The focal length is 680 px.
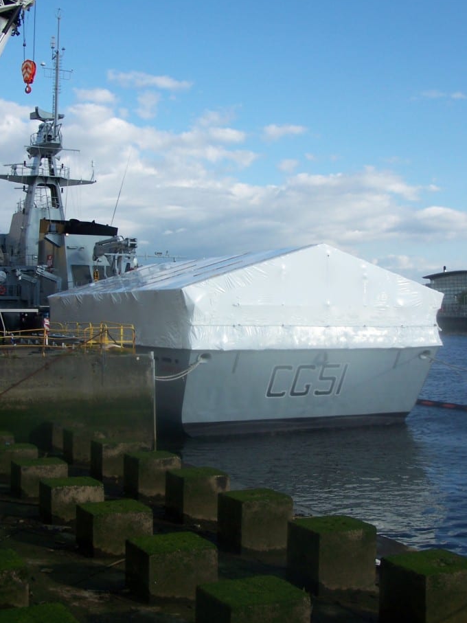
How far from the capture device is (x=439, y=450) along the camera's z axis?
2054 centimetres

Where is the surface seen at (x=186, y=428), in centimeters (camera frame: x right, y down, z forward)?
(-139, 344, 2013)

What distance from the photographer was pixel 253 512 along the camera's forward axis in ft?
30.5

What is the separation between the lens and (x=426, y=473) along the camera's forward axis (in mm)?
17523

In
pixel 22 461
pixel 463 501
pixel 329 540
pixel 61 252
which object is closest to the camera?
pixel 329 540

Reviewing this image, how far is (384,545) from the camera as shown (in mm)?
10091

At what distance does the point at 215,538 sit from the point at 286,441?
1082cm

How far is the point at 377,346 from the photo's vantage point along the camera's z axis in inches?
835

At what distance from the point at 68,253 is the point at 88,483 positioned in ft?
78.7

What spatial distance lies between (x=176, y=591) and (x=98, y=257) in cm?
2682

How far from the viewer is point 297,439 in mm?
20976

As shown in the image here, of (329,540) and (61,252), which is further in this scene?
(61,252)

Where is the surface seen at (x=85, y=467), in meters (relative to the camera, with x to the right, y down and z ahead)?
(-3.29, 3.46, 15.17)

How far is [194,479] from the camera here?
422 inches

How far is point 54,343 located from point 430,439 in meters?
13.3

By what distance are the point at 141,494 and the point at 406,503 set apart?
5.94 m

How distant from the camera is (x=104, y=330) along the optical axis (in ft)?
60.9

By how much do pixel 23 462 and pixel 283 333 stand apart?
985cm

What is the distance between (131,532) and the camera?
8.81 m

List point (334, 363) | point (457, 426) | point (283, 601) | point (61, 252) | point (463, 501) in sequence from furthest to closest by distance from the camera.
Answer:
point (61, 252)
point (457, 426)
point (334, 363)
point (463, 501)
point (283, 601)

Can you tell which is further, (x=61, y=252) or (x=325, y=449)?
(x=61, y=252)

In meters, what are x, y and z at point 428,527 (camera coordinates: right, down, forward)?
(3.64, 4.03, 12.76)

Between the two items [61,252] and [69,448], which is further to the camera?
[61,252]
